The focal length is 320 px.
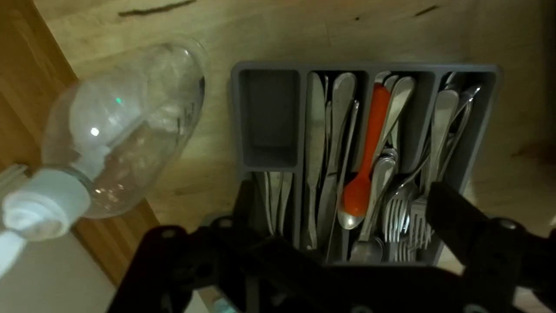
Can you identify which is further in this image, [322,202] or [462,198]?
[322,202]

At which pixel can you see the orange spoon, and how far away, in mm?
(371, 139), 346 mm

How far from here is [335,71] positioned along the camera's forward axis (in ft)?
0.99

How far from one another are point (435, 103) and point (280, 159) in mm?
171

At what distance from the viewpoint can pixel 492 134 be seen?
375 mm

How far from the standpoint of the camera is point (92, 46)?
0.33 m

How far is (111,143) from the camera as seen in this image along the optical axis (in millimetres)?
177

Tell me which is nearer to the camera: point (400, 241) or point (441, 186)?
point (441, 186)

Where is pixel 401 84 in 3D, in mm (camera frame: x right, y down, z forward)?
(124, -75, 328)

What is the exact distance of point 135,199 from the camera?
8.07 inches

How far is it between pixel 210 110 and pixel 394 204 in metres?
0.25

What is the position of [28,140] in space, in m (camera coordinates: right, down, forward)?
(-0.953, -0.065, 1.206)

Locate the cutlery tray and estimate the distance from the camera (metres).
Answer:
(365,66), 0.291 metres

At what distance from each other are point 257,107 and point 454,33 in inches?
8.46

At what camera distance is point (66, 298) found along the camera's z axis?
137.4 centimetres

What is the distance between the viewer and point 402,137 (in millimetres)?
363

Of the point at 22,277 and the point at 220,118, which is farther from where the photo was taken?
the point at 22,277

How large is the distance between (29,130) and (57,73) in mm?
242

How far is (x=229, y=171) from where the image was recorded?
40.8 cm
